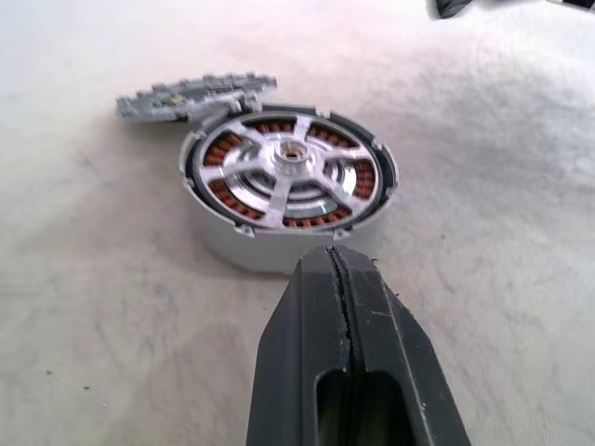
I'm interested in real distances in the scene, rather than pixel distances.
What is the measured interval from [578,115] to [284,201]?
255mm

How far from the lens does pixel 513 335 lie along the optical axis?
0.461ft

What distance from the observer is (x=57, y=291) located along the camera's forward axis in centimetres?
13.8

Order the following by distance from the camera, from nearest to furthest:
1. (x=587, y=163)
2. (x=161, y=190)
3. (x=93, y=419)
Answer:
(x=93, y=419), (x=161, y=190), (x=587, y=163)

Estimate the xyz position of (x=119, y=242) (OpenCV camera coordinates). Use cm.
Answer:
(-7.6, 0.7, 15.5)

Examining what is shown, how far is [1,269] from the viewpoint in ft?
0.465

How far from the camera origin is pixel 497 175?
0.692 ft

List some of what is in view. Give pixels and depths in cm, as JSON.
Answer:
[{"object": "spoked rotor", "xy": [288, 171], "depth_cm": 15.8}, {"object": "motor housing", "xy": [244, 250], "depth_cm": 14.0}]

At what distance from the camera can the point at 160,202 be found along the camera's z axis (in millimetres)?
172

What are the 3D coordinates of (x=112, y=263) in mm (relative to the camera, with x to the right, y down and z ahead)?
(-75, 16, 147)

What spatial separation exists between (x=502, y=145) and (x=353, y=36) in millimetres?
169

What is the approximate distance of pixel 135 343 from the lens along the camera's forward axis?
4.84 inches

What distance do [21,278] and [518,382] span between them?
0.620ft

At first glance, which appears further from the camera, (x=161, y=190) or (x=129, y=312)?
(x=161, y=190)

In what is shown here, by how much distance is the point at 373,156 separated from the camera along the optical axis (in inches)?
6.89

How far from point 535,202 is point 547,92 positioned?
0.482 feet

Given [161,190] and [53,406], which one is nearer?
[53,406]

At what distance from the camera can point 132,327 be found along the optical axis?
0.127 meters
